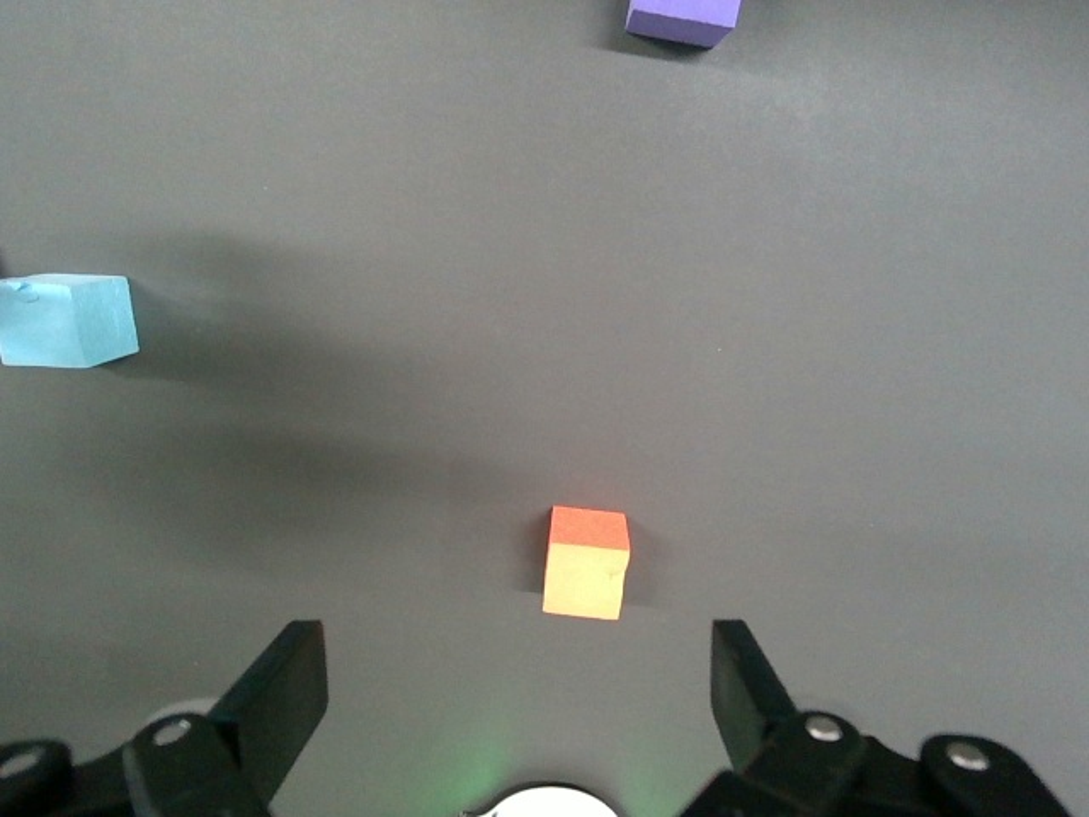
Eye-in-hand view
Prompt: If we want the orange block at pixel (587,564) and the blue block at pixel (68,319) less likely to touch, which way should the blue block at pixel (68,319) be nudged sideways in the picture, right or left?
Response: left

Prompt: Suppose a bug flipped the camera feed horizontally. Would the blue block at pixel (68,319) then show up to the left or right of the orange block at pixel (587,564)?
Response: right

